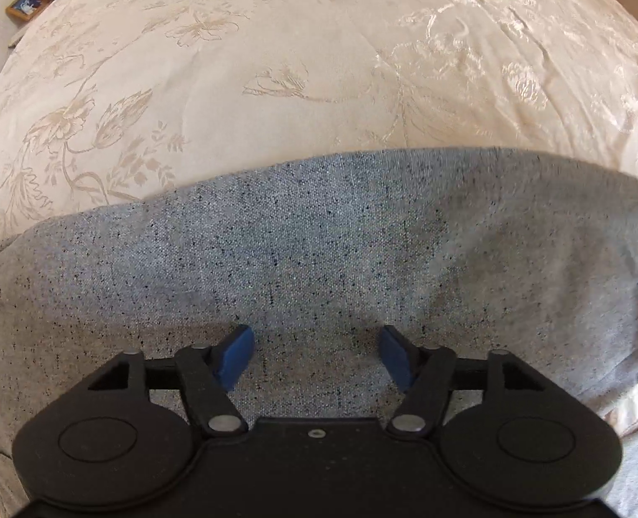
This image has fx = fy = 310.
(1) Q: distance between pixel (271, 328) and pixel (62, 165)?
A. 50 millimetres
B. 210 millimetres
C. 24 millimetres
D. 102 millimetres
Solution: B.
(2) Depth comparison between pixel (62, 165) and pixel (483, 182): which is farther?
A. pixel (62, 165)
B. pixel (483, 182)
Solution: A.
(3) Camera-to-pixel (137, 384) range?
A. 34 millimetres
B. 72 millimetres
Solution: B.
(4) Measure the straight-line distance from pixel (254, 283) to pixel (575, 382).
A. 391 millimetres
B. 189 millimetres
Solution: B.
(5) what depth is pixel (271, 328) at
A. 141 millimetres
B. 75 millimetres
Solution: A.
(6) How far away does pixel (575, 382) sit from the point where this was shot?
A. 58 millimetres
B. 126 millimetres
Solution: B.
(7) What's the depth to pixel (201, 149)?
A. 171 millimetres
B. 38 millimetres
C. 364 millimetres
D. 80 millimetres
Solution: A.
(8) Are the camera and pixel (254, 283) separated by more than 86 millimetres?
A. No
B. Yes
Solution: B.
